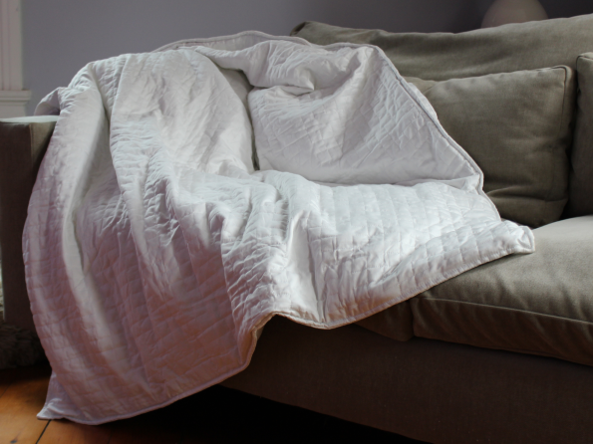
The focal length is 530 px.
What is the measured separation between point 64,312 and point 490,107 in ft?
3.18

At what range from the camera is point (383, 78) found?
1.26m

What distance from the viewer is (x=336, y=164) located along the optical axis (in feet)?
3.87

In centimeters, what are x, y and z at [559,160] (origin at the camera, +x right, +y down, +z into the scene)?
(57, -13, 118)

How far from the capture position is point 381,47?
4.81 ft

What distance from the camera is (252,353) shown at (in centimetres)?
81

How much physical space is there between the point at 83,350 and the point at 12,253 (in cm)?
27

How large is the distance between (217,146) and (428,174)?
45cm

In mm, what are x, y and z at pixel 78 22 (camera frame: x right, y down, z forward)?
(-765, -701, 1822)

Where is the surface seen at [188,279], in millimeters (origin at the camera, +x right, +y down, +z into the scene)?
(-171, 91, 835)

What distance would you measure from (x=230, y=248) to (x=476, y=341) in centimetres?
37

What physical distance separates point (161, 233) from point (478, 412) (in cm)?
55

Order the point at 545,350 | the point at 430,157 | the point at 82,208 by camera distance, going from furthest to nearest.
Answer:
the point at 430,157
the point at 82,208
the point at 545,350

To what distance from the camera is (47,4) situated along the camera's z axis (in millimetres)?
1798

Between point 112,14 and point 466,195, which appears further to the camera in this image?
point 112,14

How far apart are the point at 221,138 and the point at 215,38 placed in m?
0.38

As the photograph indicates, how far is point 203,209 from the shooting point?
862 millimetres

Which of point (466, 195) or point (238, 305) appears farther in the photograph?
point (466, 195)

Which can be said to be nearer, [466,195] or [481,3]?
[466,195]

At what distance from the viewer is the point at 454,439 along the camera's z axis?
2.51 ft

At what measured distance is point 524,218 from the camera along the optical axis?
46.6 inches

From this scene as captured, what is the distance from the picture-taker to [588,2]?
1884 mm

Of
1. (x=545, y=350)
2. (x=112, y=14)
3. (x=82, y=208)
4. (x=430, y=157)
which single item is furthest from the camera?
(x=112, y=14)
